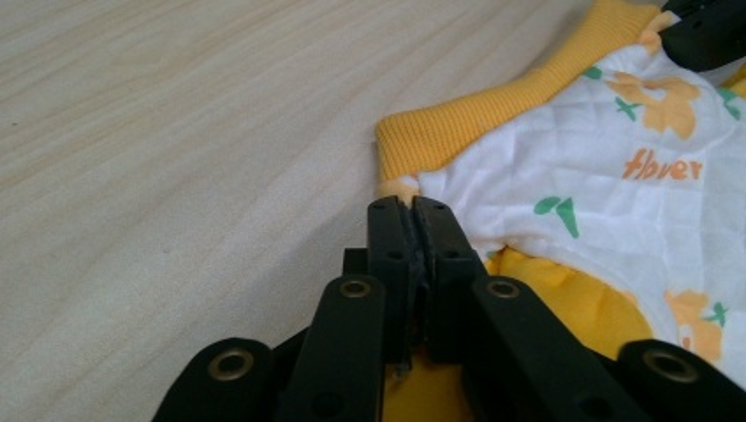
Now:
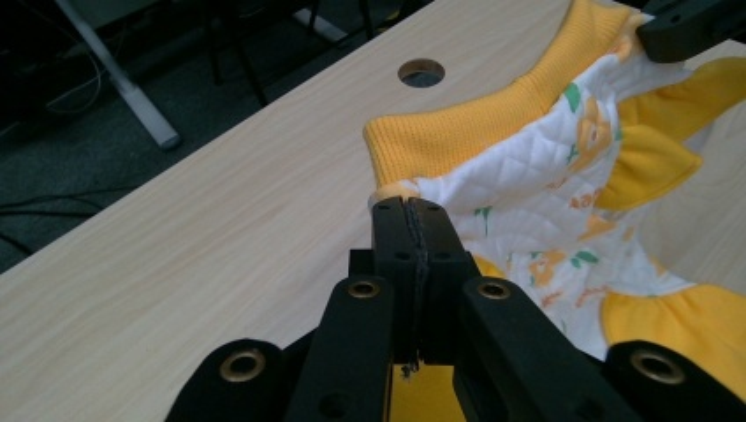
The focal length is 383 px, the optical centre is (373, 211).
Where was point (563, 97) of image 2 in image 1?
moved
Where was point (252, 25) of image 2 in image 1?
out of view
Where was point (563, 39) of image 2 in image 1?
moved
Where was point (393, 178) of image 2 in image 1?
moved
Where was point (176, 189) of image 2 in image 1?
out of view
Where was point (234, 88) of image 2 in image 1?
out of view
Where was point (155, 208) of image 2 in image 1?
out of view
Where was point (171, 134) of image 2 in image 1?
out of view
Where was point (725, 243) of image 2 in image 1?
out of view
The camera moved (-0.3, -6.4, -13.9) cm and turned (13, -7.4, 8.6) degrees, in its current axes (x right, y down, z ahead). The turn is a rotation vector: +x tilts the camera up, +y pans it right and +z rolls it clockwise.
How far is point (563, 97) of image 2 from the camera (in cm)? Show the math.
Match in image 1: it moved, so can't triangulate
Estimated depth ≈ 11.8 cm
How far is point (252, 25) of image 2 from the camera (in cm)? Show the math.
Match in image 1: out of view, so can't triangulate
Estimated depth ≈ 144.0 cm
